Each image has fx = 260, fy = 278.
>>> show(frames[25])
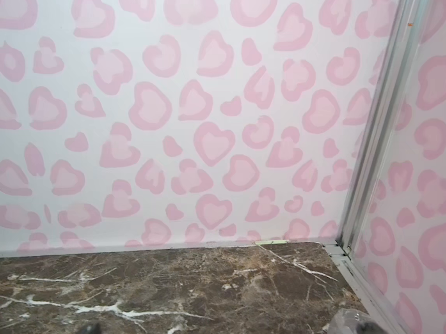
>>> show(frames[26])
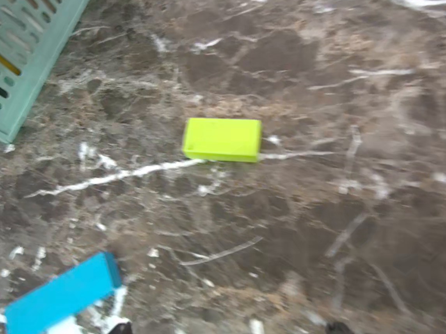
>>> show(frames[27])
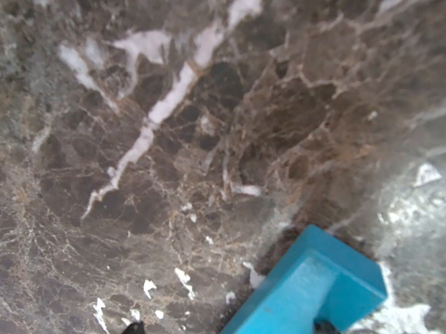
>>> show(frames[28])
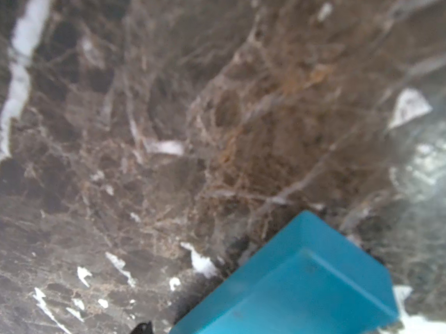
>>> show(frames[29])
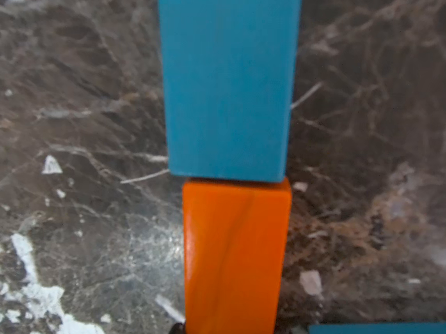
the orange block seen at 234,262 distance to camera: 7.3 centimeters
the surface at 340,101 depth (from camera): 7.1 centimeters
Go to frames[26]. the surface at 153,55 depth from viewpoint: 27.8 centimeters
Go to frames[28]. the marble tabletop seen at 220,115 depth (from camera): 6.2 centimeters
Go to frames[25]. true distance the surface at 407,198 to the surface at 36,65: 62.2 centimeters
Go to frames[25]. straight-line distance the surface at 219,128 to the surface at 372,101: 28.2 centimeters
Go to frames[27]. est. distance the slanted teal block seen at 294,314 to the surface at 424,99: 7.6 centimeters
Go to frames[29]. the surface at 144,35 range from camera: 7.4 centimeters
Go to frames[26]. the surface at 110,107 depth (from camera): 26.6 centimeters
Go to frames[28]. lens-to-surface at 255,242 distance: 7.8 centimeters
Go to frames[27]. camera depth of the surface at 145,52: 8.9 centimeters
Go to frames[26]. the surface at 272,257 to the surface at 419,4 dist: 24.6 centimeters
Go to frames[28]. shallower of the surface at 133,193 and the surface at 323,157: the surface at 323,157
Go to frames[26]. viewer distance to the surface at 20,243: 23.5 centimeters
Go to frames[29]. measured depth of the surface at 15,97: 8.5 centimeters
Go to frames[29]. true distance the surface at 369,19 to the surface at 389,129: 2.6 centimeters
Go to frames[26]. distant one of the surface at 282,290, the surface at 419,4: the surface at 419,4
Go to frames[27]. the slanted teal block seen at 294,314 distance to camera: 9.2 centimeters
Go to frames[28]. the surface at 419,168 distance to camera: 5.6 centimeters
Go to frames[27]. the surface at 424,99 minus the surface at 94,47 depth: -2.4 centimeters
